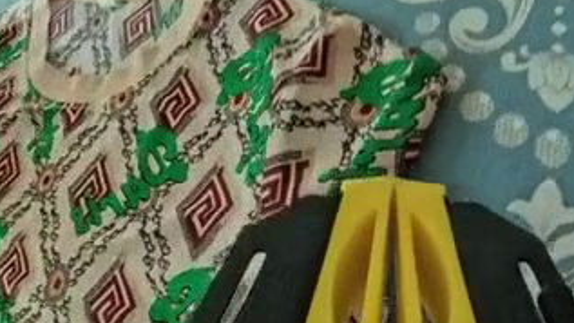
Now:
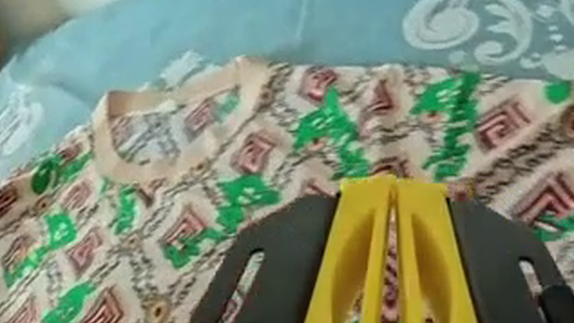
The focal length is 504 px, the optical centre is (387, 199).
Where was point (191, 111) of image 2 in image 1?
[131, 12]
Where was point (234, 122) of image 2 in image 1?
[167, 44]
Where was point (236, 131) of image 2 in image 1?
[166, 58]
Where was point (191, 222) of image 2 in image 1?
[99, 176]
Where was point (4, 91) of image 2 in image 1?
out of view
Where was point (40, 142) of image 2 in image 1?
out of view
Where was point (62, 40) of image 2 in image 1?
out of view
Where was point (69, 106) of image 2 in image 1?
out of view
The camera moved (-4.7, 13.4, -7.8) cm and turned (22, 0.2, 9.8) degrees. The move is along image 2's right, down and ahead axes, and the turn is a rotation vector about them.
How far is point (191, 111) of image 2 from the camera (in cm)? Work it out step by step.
Same point in image 1: (131, 12)
Lens distortion: too large to triangulate
Depth ~ 50.8 cm
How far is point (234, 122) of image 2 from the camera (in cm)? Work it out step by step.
Same point in image 1: (167, 44)
Lens distortion: too large to triangulate
Depth ~ 46.9 cm
